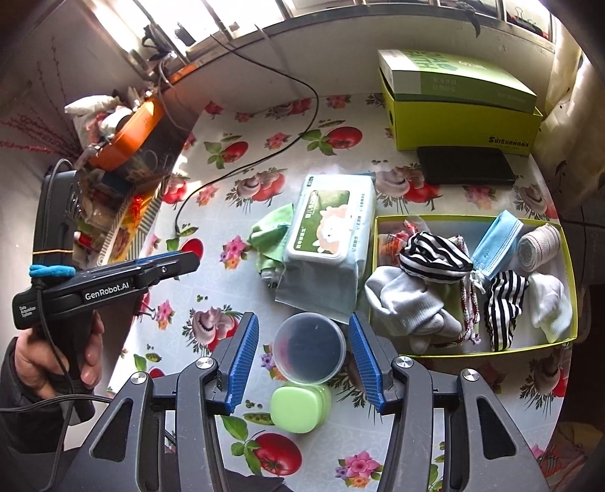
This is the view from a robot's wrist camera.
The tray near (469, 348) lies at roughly 7 in from the camera.
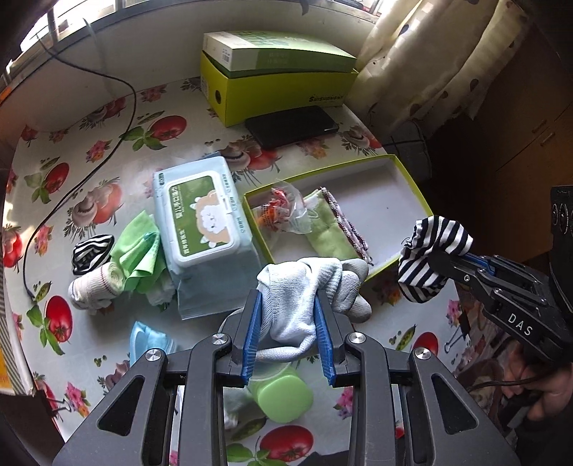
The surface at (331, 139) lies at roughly 14 in from the camera.
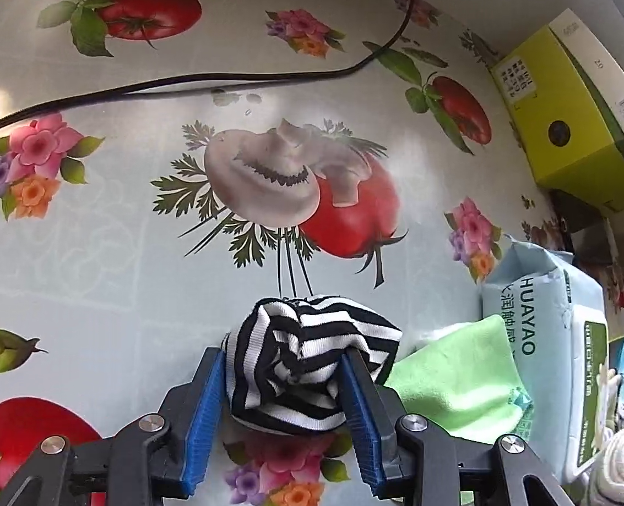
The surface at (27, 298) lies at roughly 4 in from the camera.
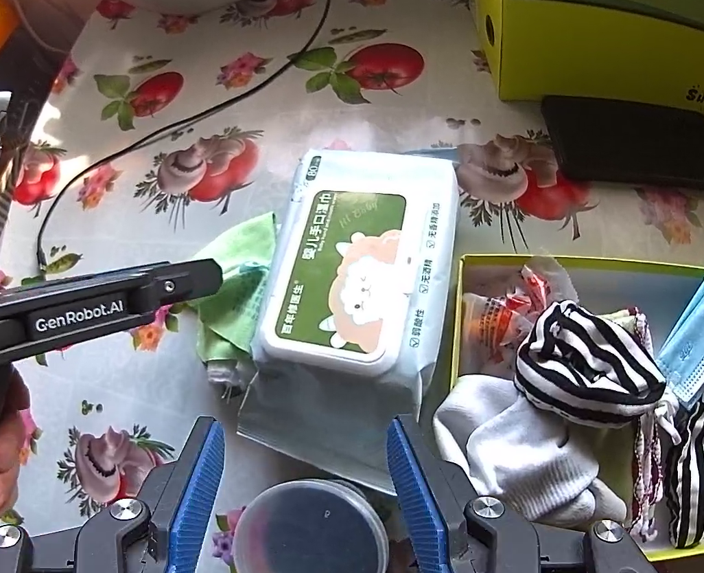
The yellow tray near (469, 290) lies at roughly 9 in from the camera.
